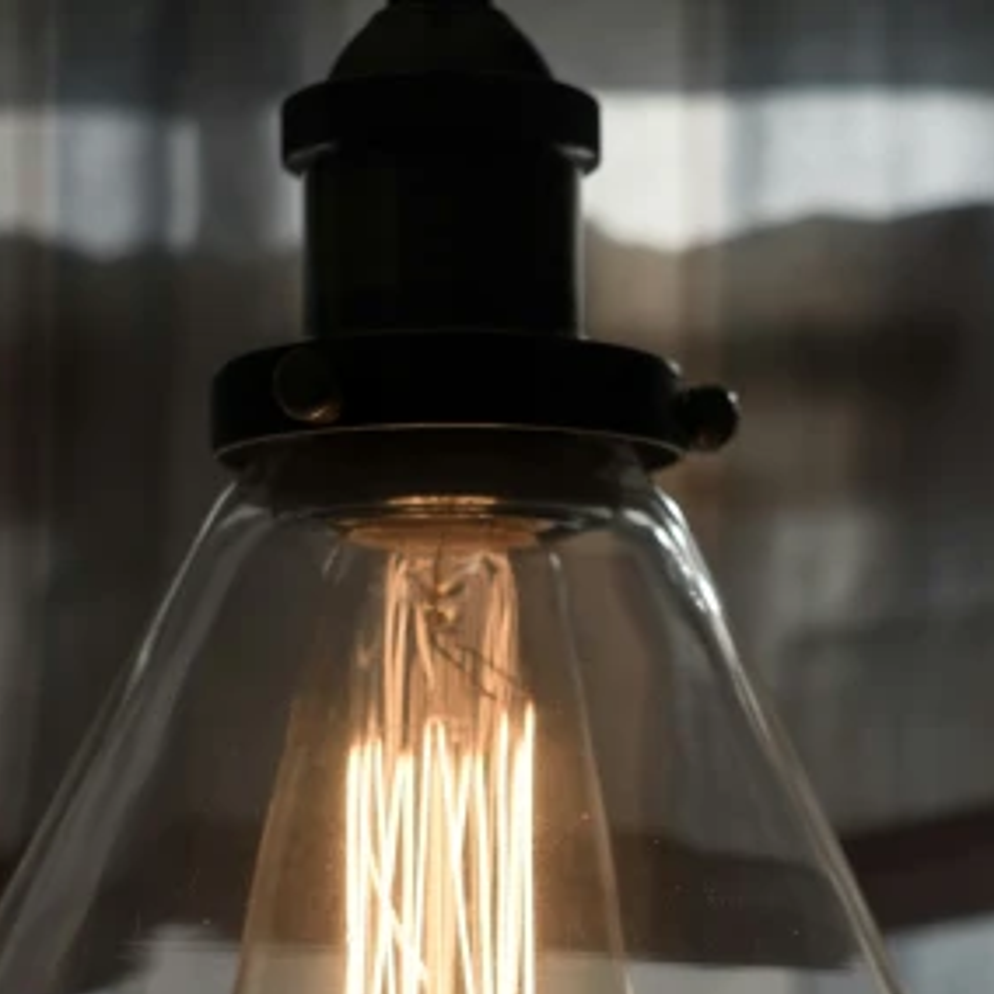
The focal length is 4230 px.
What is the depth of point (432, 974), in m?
0.643
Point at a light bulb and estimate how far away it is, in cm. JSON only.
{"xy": [432, 939], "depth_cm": 64.4}
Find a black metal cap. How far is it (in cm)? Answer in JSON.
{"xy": [463, 393], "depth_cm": 64.8}
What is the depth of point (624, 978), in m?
0.632
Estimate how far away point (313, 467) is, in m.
0.659
